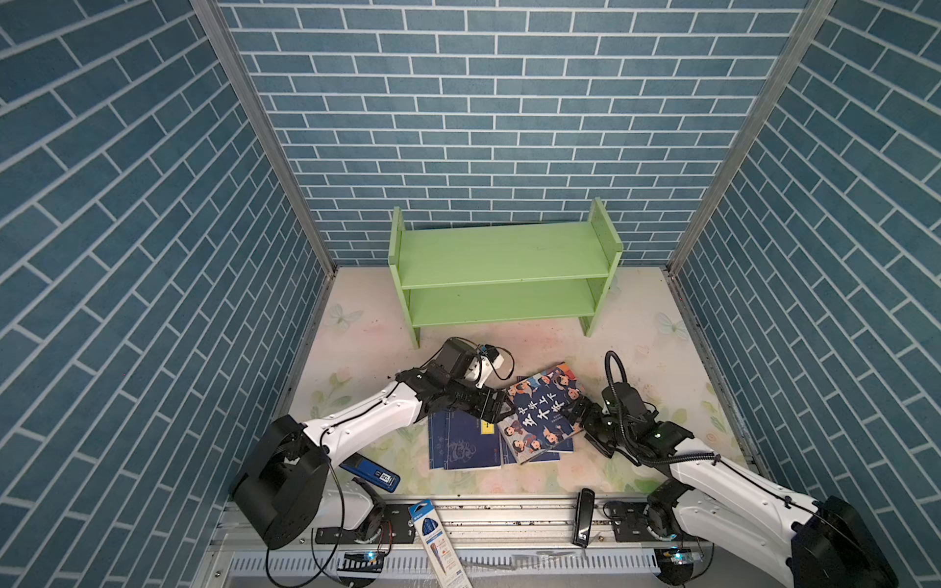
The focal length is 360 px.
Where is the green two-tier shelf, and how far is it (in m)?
(453, 276), 0.829 m
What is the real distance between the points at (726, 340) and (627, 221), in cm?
44.7
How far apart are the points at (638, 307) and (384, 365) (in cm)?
81.3
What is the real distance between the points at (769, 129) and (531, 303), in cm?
70.8
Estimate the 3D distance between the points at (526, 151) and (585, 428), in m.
0.706
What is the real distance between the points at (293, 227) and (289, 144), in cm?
23.9
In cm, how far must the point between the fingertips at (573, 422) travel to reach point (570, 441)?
4.4
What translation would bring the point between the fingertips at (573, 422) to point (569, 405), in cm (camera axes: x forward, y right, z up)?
-3.7, -1.8, 5.1
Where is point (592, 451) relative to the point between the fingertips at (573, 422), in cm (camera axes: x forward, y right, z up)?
-1.0, 4.3, -6.4
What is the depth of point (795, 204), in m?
0.784
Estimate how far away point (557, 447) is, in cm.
82.8
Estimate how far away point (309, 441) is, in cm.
45.0
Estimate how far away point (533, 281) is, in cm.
83.4
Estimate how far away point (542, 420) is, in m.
0.855
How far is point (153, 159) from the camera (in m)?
0.608
